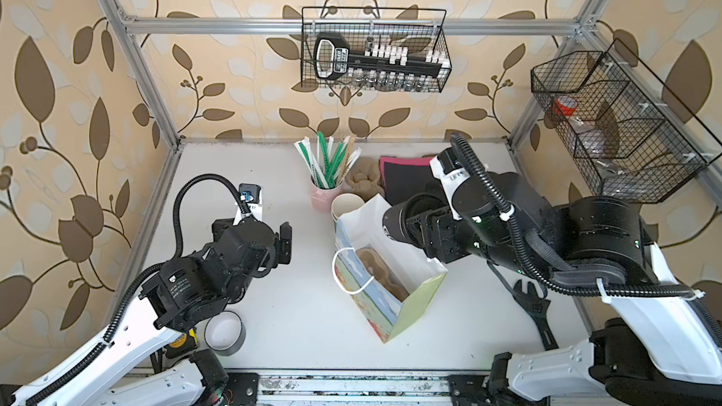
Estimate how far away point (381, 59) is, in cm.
83.9
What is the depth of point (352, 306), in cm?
87.7
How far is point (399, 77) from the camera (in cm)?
88.9
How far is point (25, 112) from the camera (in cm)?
66.6
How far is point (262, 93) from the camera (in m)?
1.110
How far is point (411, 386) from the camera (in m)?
0.763
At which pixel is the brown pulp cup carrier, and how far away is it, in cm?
(377, 266), 90.6 cm
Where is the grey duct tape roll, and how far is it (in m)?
(225, 332), 0.841 m
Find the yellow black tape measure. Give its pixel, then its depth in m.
(181, 344), 0.795 m
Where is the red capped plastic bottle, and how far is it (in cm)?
(564, 105), 88.9 cm
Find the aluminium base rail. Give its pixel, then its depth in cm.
(247, 393), 75.2 cm
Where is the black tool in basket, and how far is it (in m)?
(332, 58), 0.857 m
